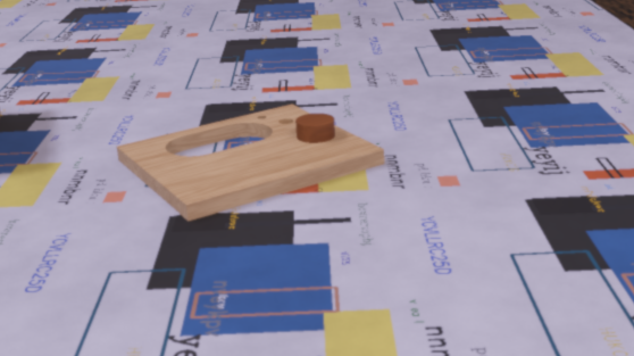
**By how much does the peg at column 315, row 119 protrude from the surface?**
0.013 meters.

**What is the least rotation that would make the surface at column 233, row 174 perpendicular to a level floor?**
90°.

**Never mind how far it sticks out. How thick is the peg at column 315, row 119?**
0.029 meters.

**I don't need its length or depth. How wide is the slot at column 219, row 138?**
0.047 meters.

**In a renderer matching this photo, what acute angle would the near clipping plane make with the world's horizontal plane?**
67°.

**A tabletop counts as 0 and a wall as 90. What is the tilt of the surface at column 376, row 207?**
0°.

